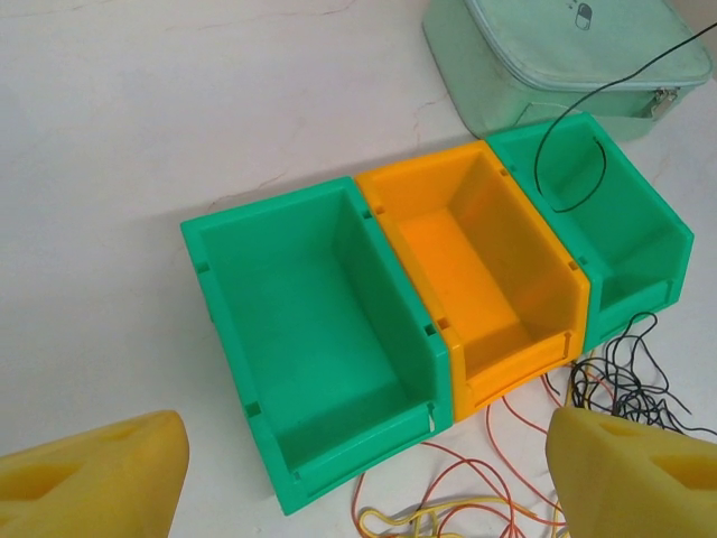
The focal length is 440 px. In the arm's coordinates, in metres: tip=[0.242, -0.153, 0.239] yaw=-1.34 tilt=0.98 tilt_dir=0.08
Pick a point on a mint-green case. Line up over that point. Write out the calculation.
Mint-green case: at (560, 57)
Going straight down, the gripper lands at: (300, 485)
Offset right in the picture ≈ 0.217 m
Offset up in the picture ≈ 0.358 m
Picture right, in the arm's axes = (cos(yaw), sin(yaw)) = (cos(-1.34), sin(-1.34)) = (0.229, -0.973)
Picture up, in the arm's axes = (-sin(yaw), cos(yaw)) = (0.973, 0.229)
Move = offset right × picture right + offset up × picture up = 0.217 × (0.229, -0.973) + 0.358 × (0.973, 0.229) = (0.398, -0.129) m
Goal = tip + move = (0.242, -0.153) + (0.398, -0.129) = (0.640, -0.282) m
Distance to move = √(0.398² + (-0.129)²) = 0.418 m
Lined up already (within 0.02 m)? 0.418 ≥ 0.02, so no
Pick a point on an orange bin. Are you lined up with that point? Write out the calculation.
Orange bin: at (482, 270)
Going straight down, the gripper lands at: (300, 485)
Offset right in the picture ≈ 0.150 m
Offset up in the picture ≈ 0.172 m
Picture right, in the arm's axes = (cos(yaw), sin(yaw)) = (cos(-1.34), sin(-1.34)) = (0.229, -0.973)
Picture up, in the arm's axes = (-sin(yaw), cos(yaw)) = (0.973, 0.229)
Move = offset right × picture right + offset up × picture up = 0.150 × (0.229, -0.973) + 0.172 × (0.973, 0.229) = (0.202, -0.107) m
Goal = tip + move = (0.242, -0.153) + (0.202, -0.107) = (0.444, -0.260) m
Distance to move = √(0.202² + (-0.107)²) = 0.229 m
Lined up (within 0.02 m)? 0.229 ≥ 0.02, so no
